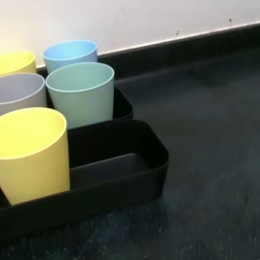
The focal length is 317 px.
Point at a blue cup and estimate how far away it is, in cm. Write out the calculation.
Pixel: (69, 50)
Opposite edges: (43, 60), (97, 47)
Span in the image = sqrt((97 - 43)^2 + (60 - 47)^2) = 56 px
Real span: about 7.4 cm
Depth = focal length * real span / span in the image = 317 * 7.4 / 56 = 41.9 cm
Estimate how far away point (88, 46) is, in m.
0.43
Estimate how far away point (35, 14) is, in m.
0.44
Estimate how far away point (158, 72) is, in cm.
52.1
